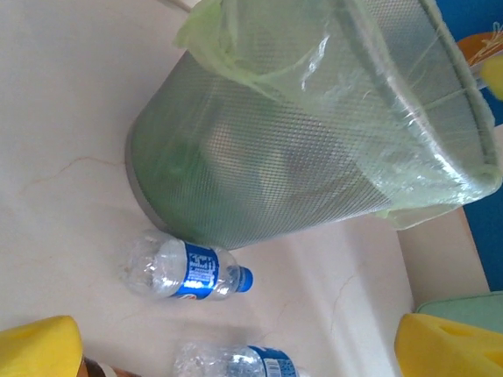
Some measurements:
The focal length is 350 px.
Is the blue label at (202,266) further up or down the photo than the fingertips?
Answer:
The blue label at (202,266) is further up in the photo.
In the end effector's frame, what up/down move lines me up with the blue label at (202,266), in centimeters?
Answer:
Move the gripper 12.5 centimeters down.
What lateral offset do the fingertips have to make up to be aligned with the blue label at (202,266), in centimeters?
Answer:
Should be 3.1 centimeters to the left.
